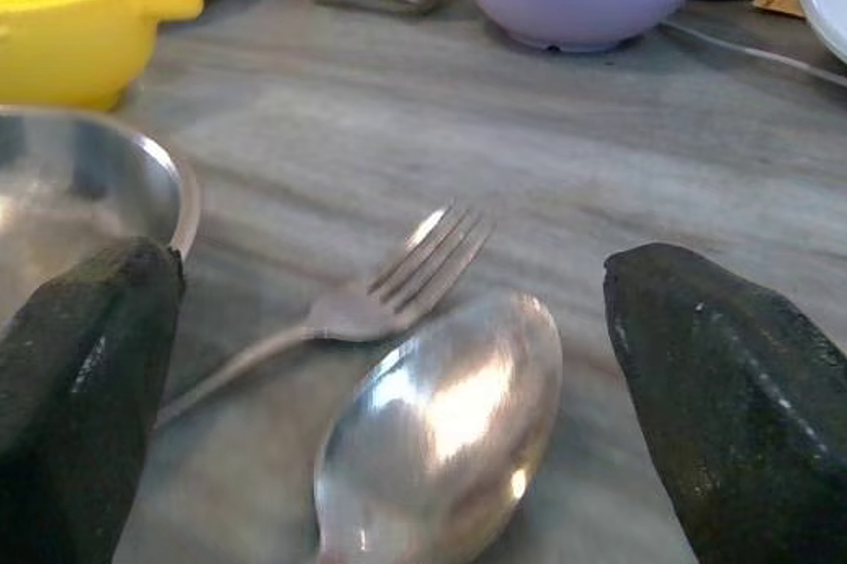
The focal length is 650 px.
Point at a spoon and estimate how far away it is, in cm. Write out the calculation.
Position in the image: (427, 465)
Edges: (331, 432), (503, 525)
Size in pixels = sqrt((503 - 331)^2 + (525 - 432)^2) = 196 px
Real size ≈ 4.1 cm
Depth = focal length * real size / size in pixels = 650 * 4.1 / 196 = 13.6 cm
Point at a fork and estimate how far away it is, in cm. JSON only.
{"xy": [376, 306], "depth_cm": 17.9}
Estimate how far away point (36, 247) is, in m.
0.200
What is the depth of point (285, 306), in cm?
18.5
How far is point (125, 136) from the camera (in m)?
0.206
